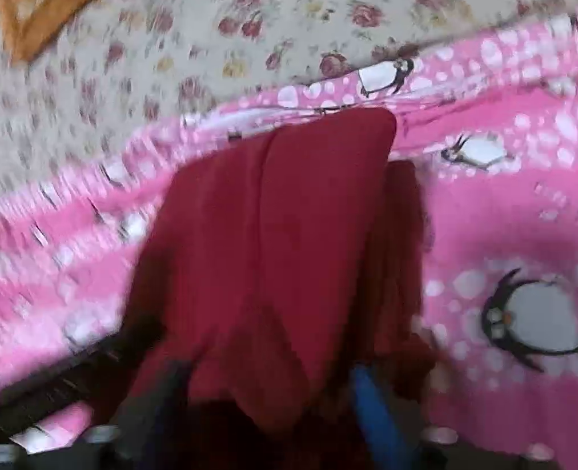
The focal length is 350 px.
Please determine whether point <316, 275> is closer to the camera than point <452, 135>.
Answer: yes
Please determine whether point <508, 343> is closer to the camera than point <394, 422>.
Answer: no
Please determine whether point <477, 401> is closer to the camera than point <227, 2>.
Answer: yes
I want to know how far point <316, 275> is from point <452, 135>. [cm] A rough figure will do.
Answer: 18
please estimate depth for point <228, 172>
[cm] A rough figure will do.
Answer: 20
